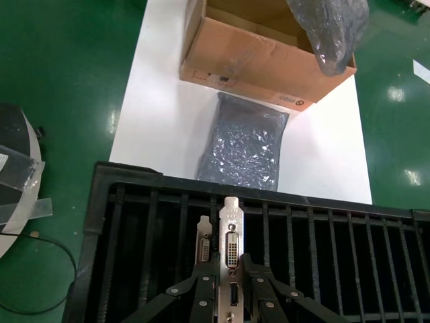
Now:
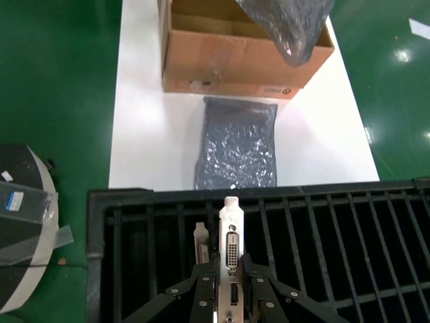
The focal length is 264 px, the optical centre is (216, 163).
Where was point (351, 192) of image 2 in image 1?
[351, 211]
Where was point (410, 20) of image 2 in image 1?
[414, 61]
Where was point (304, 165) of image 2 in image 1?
[304, 178]
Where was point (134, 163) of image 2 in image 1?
[138, 144]
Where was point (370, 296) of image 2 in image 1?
[356, 317]
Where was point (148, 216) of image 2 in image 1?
[152, 200]
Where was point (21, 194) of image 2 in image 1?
[6, 156]
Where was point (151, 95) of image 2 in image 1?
[166, 79]
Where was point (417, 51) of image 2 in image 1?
[415, 91]
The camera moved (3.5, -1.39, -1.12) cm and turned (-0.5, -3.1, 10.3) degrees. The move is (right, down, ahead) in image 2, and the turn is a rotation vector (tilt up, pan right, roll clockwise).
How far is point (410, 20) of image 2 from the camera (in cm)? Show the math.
Same point in image 1: (414, 61)
Lens distortion: small
Without the rotation = (414, 61) rotated by (0.5, 3.1, -10.3) degrees = (415, 17)
Shift in x = 415 - 410 = 5 px, too small to triangulate
Estimated depth ≈ 229.2 cm
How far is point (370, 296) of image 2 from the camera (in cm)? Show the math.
Same point in image 1: (356, 317)
Lens distortion: small
Without the rotation = (356, 317) rotated by (0.5, 3.1, -10.3) degrees = (400, 290)
Shift in x = 400 - 370 = 30 px
Pixels from centre = 400 - 216 = 184 px
Depth = (focal length × move right - pixels from centre × move ahead) / shift = (264 × 3.5 - 184 × (-1.12)) / 30 = (924 - (-206.08)) / 30 = 1130.08 / 30 = 37.7 cm
